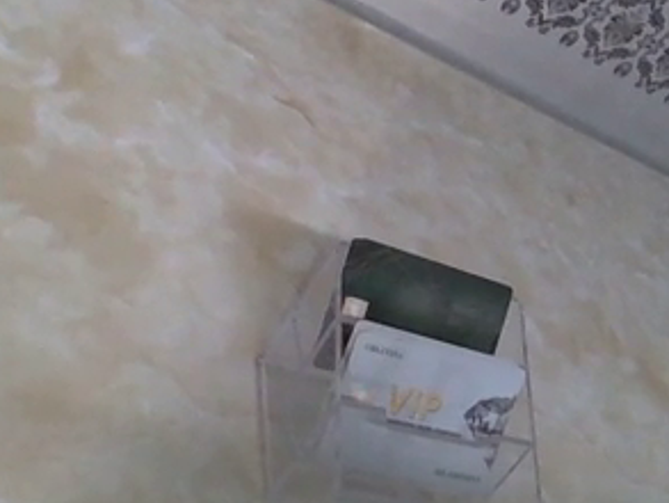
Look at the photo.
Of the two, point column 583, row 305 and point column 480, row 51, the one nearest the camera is point column 583, row 305.
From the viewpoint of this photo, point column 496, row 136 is 0.621 m away.
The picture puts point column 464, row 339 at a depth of 0.393 m.
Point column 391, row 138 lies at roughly 0.545 m from the camera.
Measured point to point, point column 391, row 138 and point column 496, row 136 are 0.109 m apart.
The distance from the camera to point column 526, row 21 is 0.663 m.
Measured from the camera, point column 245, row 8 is 0.532 m away.
